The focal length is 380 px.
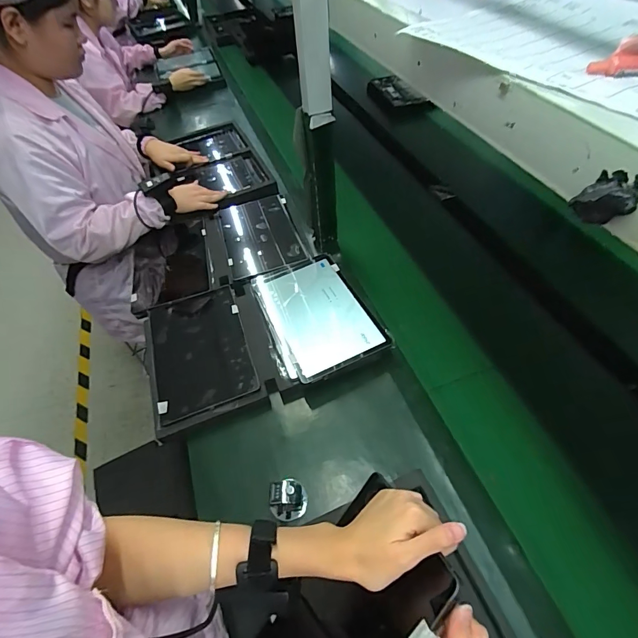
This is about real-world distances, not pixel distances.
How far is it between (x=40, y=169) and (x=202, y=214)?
0.331 metres

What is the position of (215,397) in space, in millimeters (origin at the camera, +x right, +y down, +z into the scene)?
(-169, 128, 629)

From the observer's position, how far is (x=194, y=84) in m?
1.555

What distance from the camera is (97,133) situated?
94.2cm

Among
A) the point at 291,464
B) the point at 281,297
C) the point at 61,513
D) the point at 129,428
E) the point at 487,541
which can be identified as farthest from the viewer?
the point at 129,428

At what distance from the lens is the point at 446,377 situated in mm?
663

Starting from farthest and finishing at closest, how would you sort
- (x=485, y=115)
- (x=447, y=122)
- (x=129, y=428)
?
(x=129, y=428)
(x=447, y=122)
(x=485, y=115)

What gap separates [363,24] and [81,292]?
0.992 m

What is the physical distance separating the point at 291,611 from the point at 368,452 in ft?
0.748

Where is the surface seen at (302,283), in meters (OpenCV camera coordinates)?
(-0.032, -0.069, 0.753)

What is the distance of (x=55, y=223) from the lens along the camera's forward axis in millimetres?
808

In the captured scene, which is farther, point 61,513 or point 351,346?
point 351,346

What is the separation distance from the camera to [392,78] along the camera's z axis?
144.4 centimetres

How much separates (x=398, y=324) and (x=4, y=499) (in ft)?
2.070

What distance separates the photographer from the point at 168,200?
91.7 cm

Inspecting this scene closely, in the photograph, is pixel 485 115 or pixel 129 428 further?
pixel 129 428

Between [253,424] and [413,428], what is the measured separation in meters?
0.255

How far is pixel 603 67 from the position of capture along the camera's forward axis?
0.275 meters

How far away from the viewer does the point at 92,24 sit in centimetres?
163.4

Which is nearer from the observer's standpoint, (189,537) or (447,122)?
(189,537)

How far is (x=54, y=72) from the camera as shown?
85.4 cm

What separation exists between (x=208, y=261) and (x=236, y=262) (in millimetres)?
67

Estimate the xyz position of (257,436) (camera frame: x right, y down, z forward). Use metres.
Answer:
(-0.100, 0.190, 0.621)
